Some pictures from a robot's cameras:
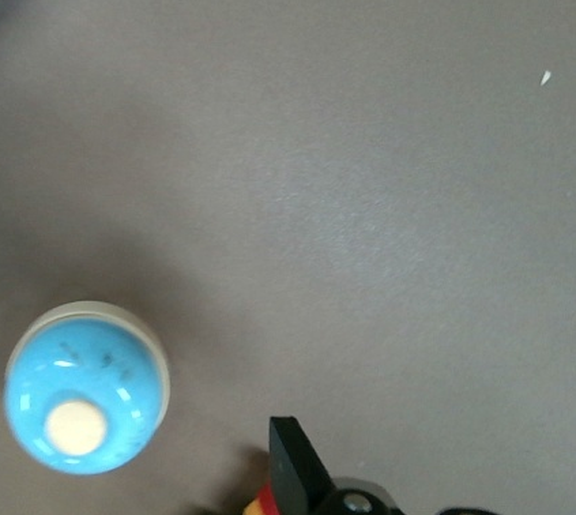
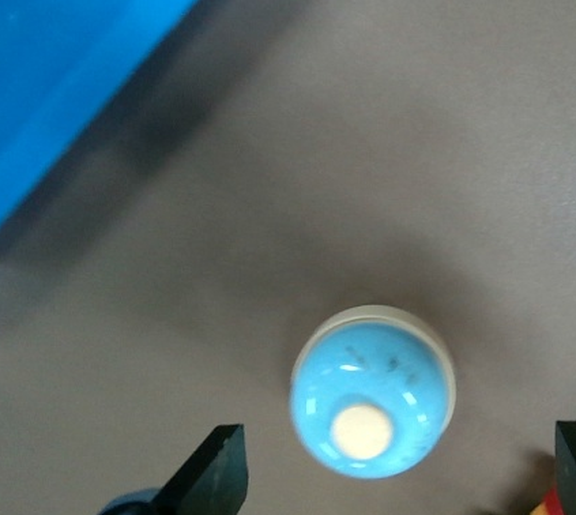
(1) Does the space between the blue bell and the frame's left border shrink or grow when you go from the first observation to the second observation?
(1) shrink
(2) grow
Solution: (2) grow
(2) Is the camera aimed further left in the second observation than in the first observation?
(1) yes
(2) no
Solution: (1) yes
